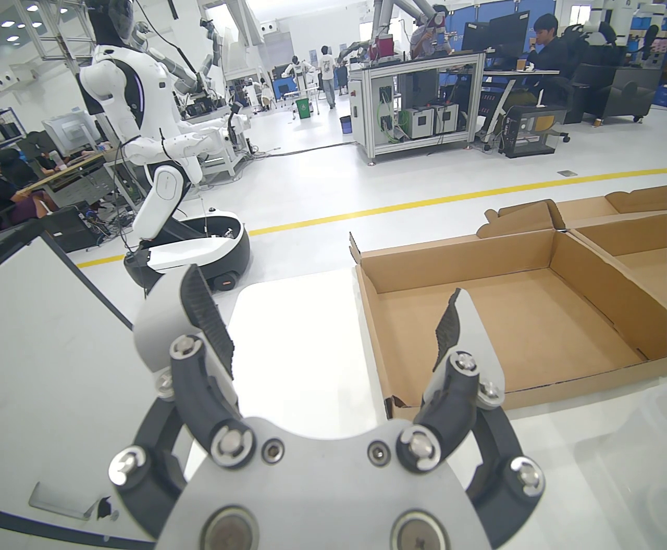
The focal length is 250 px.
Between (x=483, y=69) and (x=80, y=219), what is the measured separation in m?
4.370

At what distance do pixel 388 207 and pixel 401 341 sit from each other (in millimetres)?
1927

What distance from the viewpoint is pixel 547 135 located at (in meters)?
2.327

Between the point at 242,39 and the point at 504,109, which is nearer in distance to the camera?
the point at 504,109

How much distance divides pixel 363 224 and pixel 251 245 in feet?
3.001

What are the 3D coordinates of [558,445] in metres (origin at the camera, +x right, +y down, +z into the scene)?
(0.225, 0.160, 0.219)

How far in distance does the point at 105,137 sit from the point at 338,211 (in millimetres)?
3523

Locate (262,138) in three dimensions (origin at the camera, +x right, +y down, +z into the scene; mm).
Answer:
(-1251, -2794, 4893)

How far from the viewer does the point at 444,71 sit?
2.798m

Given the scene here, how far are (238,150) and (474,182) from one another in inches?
127.33

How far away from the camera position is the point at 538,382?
264 mm

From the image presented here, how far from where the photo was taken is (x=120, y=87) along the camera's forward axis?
2.977 ft

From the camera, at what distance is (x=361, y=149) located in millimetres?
3355

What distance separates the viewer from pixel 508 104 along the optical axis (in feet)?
8.207

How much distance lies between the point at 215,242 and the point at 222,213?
28.4 cm

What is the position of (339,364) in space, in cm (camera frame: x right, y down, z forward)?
(2.0, 11.9, 34.5)

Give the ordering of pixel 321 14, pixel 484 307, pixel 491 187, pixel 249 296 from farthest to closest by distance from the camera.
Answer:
pixel 321 14, pixel 491 187, pixel 249 296, pixel 484 307

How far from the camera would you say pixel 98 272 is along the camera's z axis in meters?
2.126

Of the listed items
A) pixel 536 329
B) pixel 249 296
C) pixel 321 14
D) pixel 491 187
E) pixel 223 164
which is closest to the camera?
pixel 536 329

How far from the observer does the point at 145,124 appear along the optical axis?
106.8cm

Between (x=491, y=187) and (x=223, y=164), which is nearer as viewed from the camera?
(x=491, y=187)

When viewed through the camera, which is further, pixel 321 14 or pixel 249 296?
pixel 321 14

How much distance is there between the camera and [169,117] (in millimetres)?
1147
